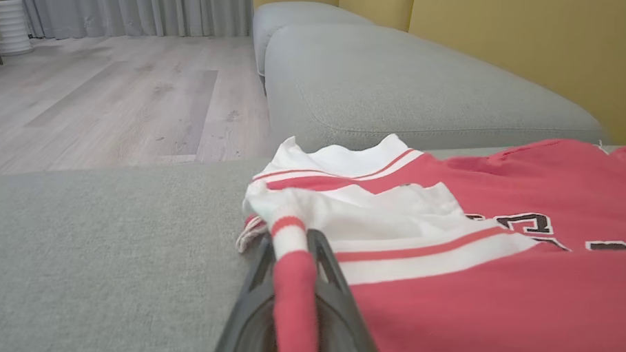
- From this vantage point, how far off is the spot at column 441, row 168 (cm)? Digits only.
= 29.7
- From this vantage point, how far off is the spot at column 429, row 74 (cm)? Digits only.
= 68.5
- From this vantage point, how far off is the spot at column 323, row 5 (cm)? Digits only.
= 222.1
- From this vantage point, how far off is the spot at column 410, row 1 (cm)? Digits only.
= 150.6
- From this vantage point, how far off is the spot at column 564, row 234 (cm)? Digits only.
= 22.6
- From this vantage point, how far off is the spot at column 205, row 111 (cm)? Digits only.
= 149.7
